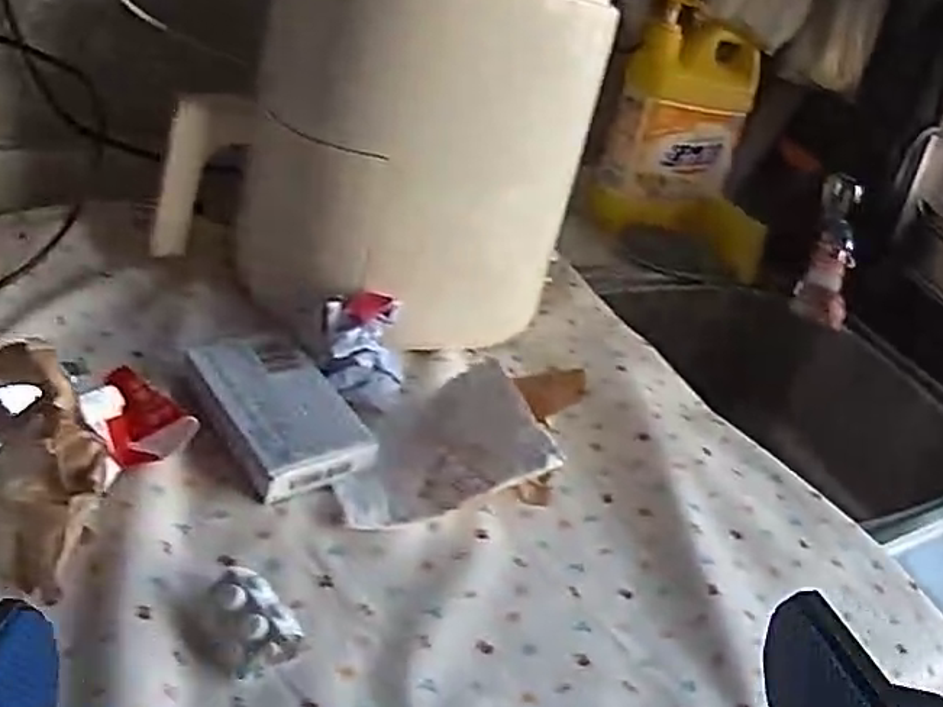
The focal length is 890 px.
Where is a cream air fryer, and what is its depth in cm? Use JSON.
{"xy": [430, 139], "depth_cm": 49.5}
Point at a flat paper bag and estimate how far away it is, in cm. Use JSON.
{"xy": [467, 444], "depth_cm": 46.3}
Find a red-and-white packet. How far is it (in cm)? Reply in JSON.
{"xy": [141, 415], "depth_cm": 43.4}
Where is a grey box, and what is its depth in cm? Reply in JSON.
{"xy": [281, 419], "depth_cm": 45.6}
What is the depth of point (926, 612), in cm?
44.7
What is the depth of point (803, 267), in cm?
86.6
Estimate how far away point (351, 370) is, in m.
0.501
